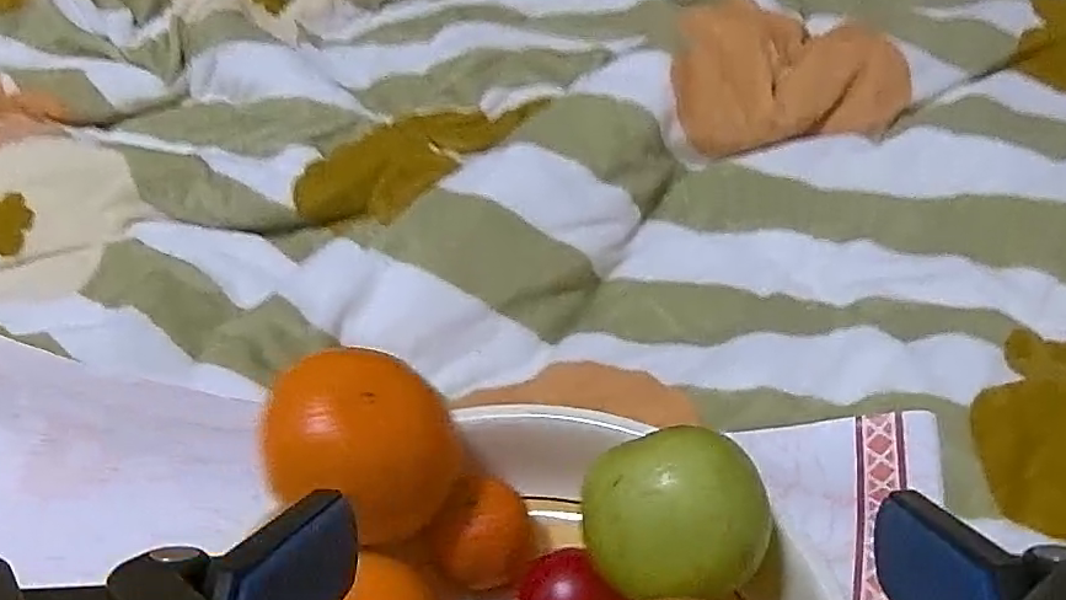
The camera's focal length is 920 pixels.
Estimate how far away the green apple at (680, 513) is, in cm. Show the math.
Actual size ≈ 5.1 cm
Opposite edges: (583, 515), (770, 512)
Size in pixels = √((770 - 583)² + (515 - 512)²) = 187 px
Depth = focal length × actual size / size in pixels = 920 × 5.1 / 187 = 25.1 cm
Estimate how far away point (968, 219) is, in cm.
66.6
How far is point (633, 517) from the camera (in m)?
0.237
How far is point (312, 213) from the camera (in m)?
0.714
